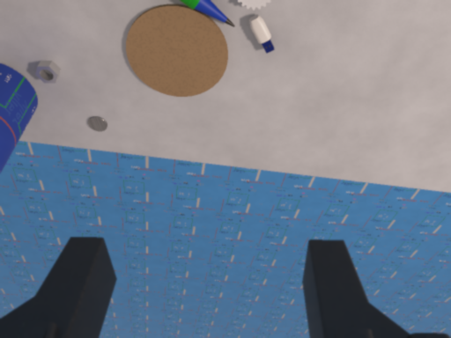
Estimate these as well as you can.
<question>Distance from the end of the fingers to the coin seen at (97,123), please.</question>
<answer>roughly 0.369m</answer>
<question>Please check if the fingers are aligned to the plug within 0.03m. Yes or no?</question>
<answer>no</answer>
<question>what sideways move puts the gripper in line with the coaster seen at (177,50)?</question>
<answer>It comes to 0.051m to the left.</answer>
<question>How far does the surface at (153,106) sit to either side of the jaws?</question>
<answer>It's 0.083m to the left.</answer>
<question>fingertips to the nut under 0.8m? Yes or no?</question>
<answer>yes</answer>
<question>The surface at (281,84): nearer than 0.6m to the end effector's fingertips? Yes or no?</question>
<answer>yes</answer>
